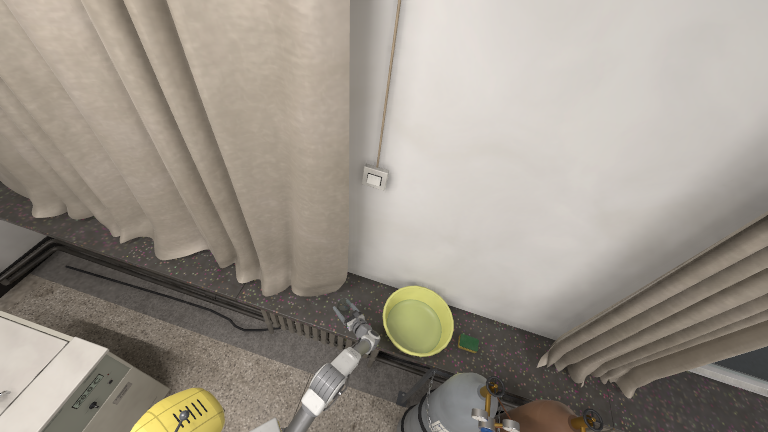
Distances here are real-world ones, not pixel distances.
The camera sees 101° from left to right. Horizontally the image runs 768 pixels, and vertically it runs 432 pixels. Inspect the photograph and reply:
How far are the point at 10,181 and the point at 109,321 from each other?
3.599 feet

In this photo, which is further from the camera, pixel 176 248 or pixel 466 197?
pixel 176 248

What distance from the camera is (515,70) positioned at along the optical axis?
81.0cm

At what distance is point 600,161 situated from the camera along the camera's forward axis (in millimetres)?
923

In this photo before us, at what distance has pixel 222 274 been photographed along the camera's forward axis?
1668 mm

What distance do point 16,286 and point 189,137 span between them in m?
2.58

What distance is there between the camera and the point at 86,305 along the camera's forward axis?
2331 mm

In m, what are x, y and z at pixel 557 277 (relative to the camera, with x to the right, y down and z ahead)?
(0.728, 0.258, 1.339)

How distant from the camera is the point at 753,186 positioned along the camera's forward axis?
0.86 metres

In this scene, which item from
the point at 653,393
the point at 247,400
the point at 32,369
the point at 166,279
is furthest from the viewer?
the point at 166,279

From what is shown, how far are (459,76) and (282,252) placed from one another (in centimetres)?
107.3

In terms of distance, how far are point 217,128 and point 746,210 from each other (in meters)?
1.54

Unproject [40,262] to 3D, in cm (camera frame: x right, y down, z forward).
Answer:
(-265.1, 35.9, 246.3)

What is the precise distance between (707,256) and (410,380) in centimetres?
192.4

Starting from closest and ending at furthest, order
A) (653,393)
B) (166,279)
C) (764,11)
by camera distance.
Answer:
(764,11) < (653,393) < (166,279)

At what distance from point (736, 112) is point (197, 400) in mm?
1427

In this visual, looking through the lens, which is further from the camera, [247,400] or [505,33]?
[247,400]

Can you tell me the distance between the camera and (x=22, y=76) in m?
1.05

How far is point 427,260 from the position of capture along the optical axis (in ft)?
4.93

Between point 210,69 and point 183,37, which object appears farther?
point 210,69

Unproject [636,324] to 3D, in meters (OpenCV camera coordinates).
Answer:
(0.946, 0.407, 1.196)

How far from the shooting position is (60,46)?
2.934ft

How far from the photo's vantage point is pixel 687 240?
1.03 metres
